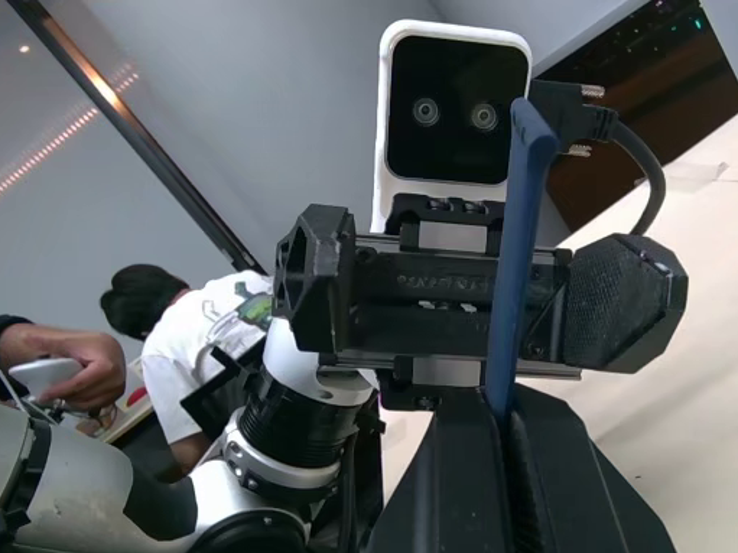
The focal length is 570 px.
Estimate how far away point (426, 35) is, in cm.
16.2
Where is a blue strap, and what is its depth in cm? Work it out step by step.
Location: (514, 246)
Opposite edges: (505, 418), (536, 111)
Size in pixels = √((536 − 505)² + (418 − 111)²) = 309 px
Real size ≈ 4.3 cm
Distance = focal length × real size ÷ size in pixels = 570 × 4.3 ÷ 309 = 7.9 cm
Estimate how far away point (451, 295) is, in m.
0.15
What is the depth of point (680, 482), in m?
0.27
